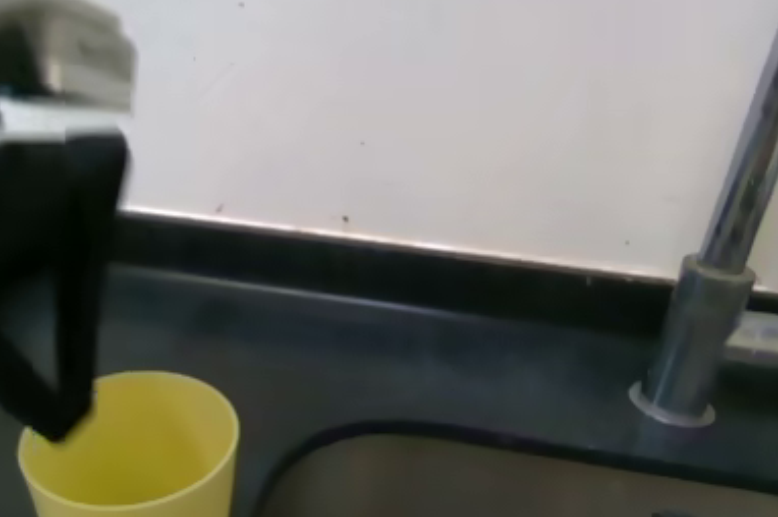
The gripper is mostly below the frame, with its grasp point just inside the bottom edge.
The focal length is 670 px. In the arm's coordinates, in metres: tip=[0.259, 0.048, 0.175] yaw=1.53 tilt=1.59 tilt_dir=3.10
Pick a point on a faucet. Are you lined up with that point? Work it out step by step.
Faucet: pixel (734, 241)
Spot straight below the gripper: below the picture
Error right in the picture: about 0.207 m
Error up in the picture: about 0.248 m
Picture right, in the arm's axes = (cos(yaw), sin(yaw)) = (cos(1.53), sin(1.53)) = (0.041, 0.999)
Picture up, in the arm's axes = (-sin(yaw), cos(yaw)) = (-0.999, 0.041)
Move = error right * picture right + error up * picture up = 0.207 * (0.041, 0.999) + 0.248 * (-0.999, 0.041) = (-0.239, 0.217) m
Goal = tip + move = (0.259, 0.048) + (-0.239, 0.217) = (0.020, 0.265) m
Length of the move = sqrt((-0.239)^2 + 0.217^2) = 0.323 m
Lined up (within 0.02 m)? 0.323 >= 0.02, so no
